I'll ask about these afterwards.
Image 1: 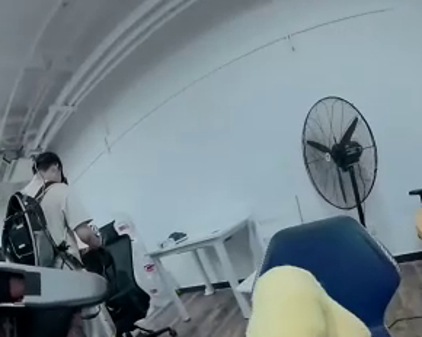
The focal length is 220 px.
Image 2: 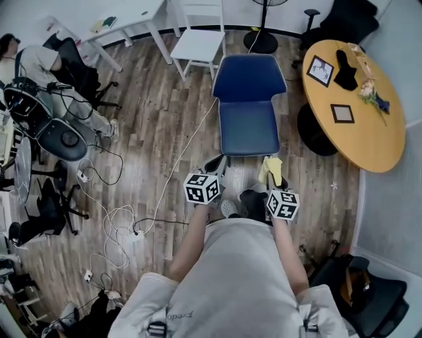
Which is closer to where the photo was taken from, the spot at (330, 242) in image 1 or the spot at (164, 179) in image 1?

spot at (330, 242) in image 1

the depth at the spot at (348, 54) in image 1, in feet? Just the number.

5.0

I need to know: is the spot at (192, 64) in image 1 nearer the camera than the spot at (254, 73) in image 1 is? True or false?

False

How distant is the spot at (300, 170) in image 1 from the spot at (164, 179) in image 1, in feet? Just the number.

4.7

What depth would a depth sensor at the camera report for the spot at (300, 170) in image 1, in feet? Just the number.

5.7

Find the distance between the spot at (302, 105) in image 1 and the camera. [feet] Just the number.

5.7

